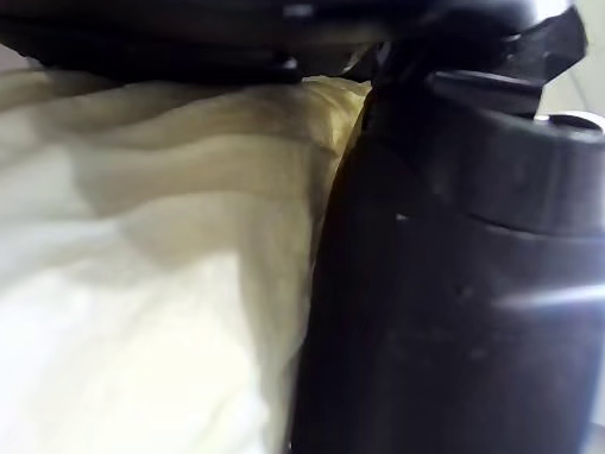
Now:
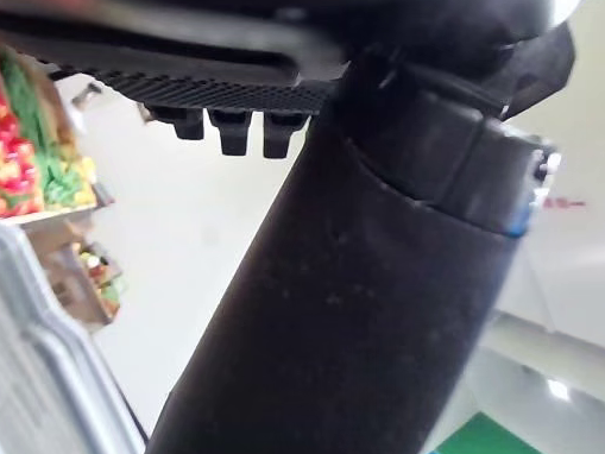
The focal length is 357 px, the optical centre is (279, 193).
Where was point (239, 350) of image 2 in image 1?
moved
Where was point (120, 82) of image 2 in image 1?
on the gripper
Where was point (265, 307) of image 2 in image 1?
moved
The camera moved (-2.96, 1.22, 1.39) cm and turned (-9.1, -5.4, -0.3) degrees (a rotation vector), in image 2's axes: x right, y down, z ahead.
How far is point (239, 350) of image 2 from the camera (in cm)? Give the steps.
In image 1: it moved, so can't triangulate
Depth: about 5.2 cm
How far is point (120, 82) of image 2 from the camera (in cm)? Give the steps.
In image 1: it moves with the camera, so can't triangulate
Depth: about 7.2 cm
